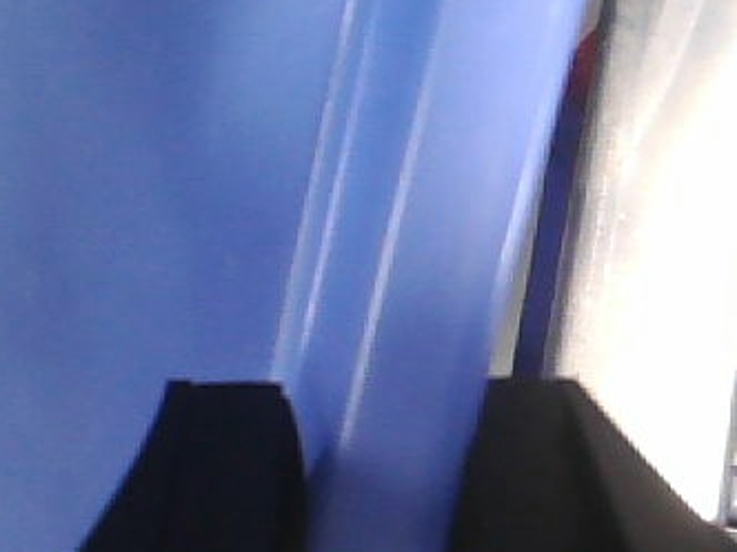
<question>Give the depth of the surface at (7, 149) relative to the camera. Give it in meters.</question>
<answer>About 0.19 meters from the camera.</answer>
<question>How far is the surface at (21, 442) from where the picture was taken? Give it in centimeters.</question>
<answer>Estimated at 19 centimeters.</answer>
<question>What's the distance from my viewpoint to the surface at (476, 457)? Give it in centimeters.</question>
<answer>That's 10 centimeters.</answer>
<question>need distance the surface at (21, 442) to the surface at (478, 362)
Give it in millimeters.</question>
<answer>About 112 millimeters, straight-line.</answer>
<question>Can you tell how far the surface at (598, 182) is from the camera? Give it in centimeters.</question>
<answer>Roughly 23 centimeters.</answer>
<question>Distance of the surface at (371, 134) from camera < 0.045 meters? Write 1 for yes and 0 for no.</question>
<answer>0</answer>
